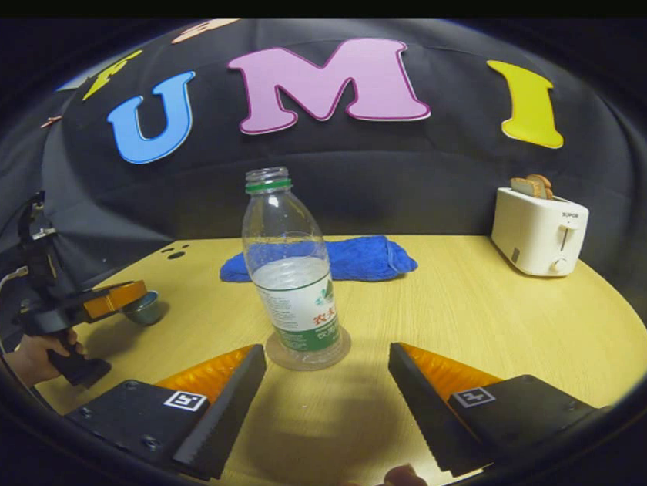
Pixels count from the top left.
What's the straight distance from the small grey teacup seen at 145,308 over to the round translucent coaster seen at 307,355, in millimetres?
257
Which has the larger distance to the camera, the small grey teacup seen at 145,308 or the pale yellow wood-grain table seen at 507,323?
small grey teacup
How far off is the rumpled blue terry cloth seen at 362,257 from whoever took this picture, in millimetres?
421
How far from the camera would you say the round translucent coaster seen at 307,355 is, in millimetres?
220
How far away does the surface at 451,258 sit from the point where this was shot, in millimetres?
422
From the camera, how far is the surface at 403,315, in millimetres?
290
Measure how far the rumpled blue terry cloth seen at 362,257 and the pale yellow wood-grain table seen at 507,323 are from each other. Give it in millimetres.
267
